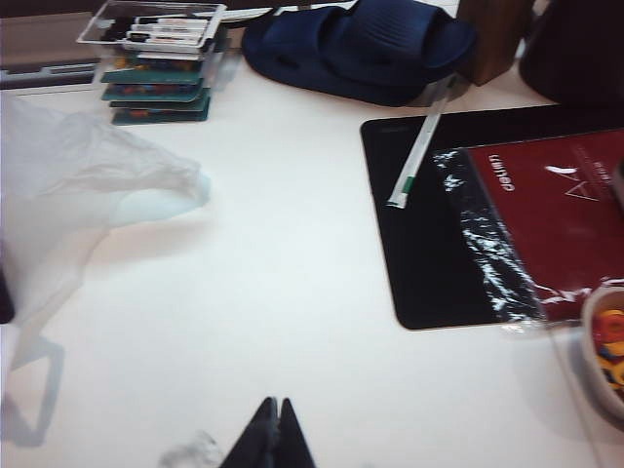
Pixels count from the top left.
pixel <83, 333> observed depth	430 millimetres
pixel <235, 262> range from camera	468 millimetres
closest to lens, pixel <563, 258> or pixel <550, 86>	pixel <563, 258>
